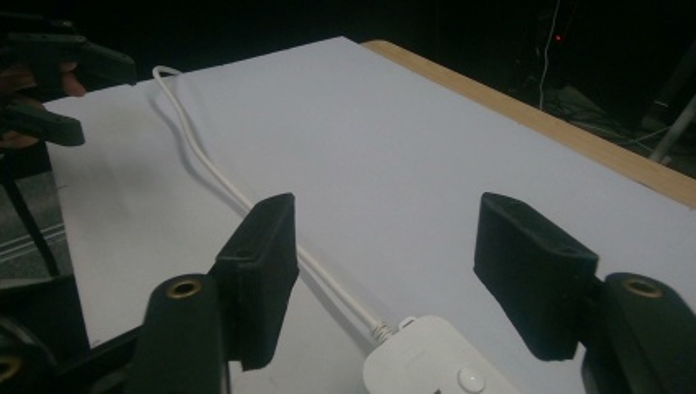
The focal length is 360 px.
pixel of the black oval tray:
black oval tray not visible
